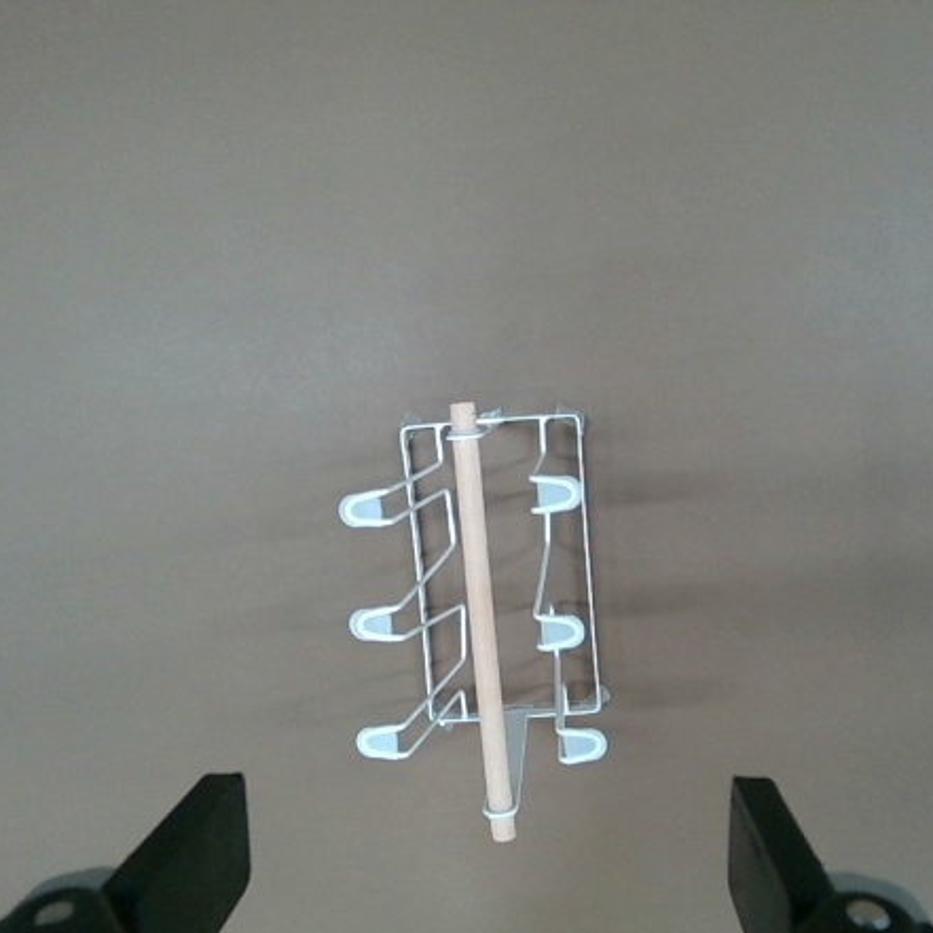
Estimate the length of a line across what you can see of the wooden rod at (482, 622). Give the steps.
Real span ≈ 24.8 cm
Edges: (462, 402), (502, 841)
Apparent span = √((502 - 462)² + (841 - 402)²) = 441 px
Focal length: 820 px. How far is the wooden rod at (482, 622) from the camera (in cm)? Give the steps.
Depth = focal length · real span / apparent span = 820 · 24.8 / 441 = 46.1 cm
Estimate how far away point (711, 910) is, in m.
0.66
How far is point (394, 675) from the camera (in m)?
0.64
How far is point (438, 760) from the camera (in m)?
0.65
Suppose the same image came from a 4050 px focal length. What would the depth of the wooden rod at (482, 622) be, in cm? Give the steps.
Depth = focal length · real span / apparent span = 4050 · 24.8 / 441 = 227.8 cm
